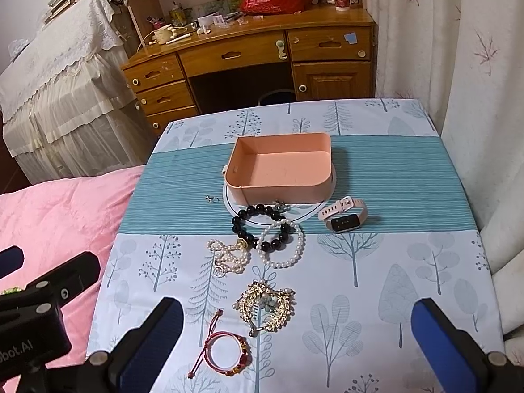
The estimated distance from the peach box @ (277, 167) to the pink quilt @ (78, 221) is 0.713 meters.
